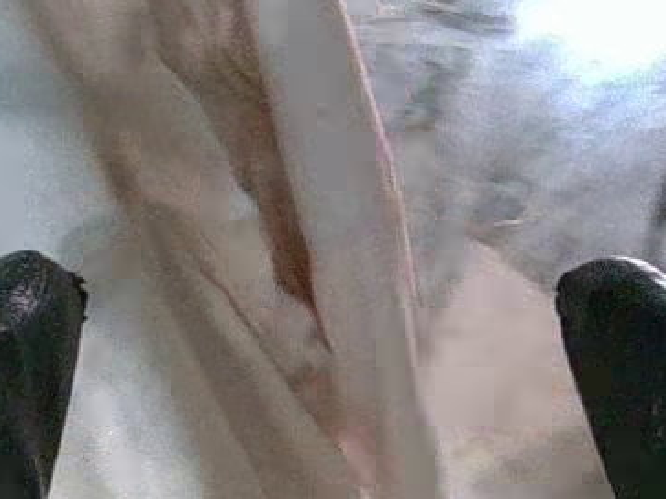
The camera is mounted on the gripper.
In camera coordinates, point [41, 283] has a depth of 87 millimeters.
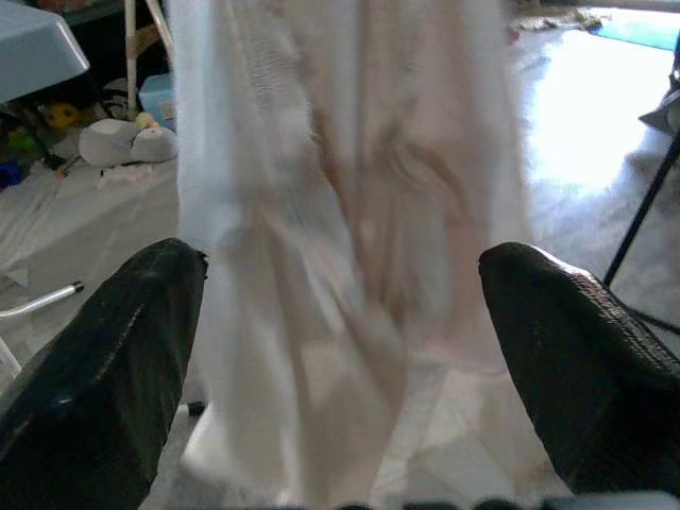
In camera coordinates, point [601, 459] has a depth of 63 millimeters.
